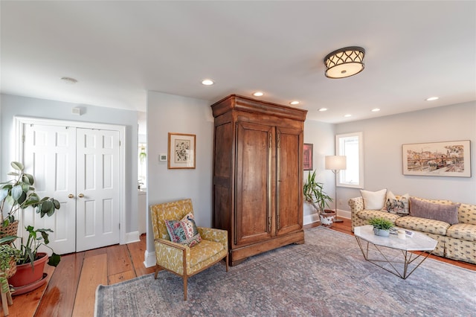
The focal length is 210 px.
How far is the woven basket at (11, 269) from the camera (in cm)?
203.7
